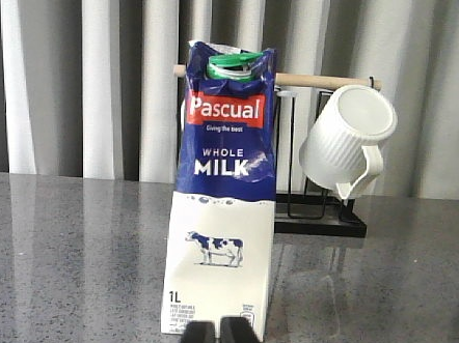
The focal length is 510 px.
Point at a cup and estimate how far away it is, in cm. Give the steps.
Position in the image: (341, 154)
Edges: (325, 186), (379, 93)
Size in the image = √((379 - 325)² + (186 - 93)²) = 108 px
Actual size ≈ 11.6 cm
Distance from the camera = focal length · actual size / size in the image = 510 · 11.6 / 108 = 54.8 cm
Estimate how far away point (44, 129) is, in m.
0.73
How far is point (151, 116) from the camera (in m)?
0.73
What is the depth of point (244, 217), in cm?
32.4
